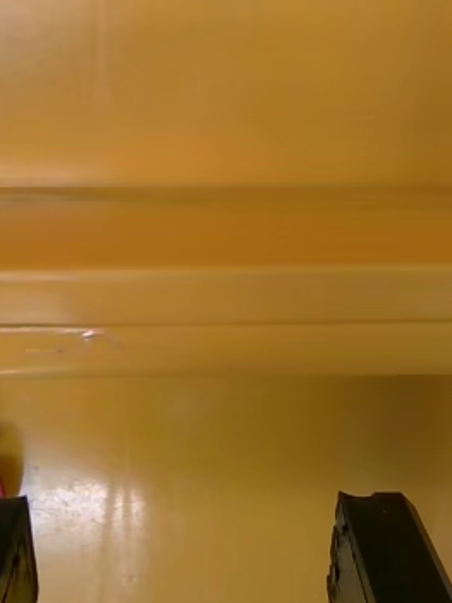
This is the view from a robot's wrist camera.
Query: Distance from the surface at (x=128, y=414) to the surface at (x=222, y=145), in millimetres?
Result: ~105 mm
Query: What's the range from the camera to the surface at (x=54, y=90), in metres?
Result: ~0.207 m
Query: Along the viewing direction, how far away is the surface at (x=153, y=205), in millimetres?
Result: ~214 mm
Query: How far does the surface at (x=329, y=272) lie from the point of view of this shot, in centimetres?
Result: ~17.1 cm
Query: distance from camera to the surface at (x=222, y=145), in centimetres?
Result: ~21.9 cm
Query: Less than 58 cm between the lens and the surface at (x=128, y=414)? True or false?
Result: true
